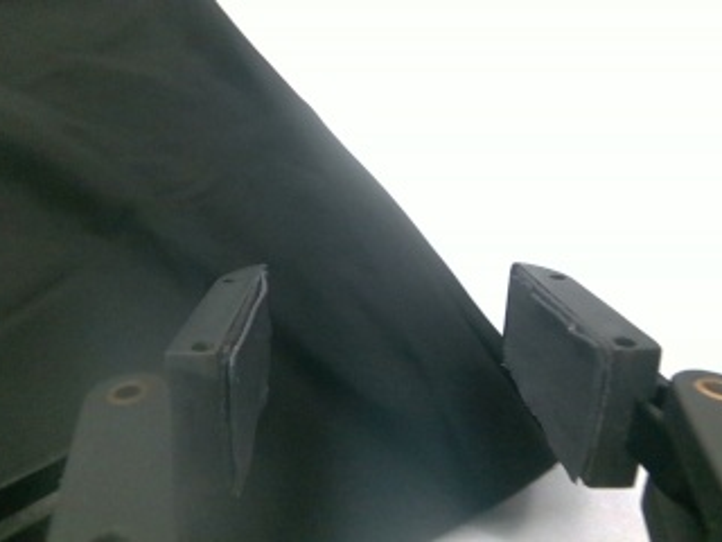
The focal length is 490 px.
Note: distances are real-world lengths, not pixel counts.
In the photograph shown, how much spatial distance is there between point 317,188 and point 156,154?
0.063 metres

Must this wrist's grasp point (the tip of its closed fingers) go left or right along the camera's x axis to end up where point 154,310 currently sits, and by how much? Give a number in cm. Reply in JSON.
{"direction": "left", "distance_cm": 6.7}

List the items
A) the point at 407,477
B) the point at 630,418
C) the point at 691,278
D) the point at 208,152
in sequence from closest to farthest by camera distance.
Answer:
the point at 630,418
the point at 407,477
the point at 691,278
the point at 208,152

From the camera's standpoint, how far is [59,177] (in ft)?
0.565

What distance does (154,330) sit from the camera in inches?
5.49

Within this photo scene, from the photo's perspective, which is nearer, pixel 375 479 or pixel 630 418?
pixel 630 418

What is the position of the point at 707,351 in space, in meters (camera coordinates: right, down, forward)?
(0.088, 0.021, 0.128)

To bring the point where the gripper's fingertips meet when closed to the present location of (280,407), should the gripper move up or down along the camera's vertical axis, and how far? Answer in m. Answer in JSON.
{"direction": "down", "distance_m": 0.028}

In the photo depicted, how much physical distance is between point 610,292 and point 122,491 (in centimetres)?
13.1

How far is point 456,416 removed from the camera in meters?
0.115

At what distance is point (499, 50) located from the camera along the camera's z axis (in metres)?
0.184

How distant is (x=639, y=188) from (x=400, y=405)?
0.330ft

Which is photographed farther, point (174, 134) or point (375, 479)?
point (174, 134)

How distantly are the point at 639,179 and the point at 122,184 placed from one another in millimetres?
171

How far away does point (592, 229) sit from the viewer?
0.484 ft

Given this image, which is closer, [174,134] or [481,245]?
[481,245]

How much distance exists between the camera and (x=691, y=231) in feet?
0.472

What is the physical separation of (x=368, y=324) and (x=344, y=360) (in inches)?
0.48

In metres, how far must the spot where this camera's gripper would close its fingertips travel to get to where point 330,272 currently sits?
0.036

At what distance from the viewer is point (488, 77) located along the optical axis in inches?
7.03

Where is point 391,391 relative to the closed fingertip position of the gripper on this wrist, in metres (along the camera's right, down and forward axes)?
(0.003, 0.021, 0.009)

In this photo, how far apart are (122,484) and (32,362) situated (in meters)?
0.112

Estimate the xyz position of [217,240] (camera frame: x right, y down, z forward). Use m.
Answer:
(-0.047, -0.010, 0.158)

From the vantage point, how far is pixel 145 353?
0.444ft

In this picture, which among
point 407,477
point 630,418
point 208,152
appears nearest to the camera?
point 630,418

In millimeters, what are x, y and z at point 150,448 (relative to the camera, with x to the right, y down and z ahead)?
(-25, 21, 56)

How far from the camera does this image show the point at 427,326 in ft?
0.422
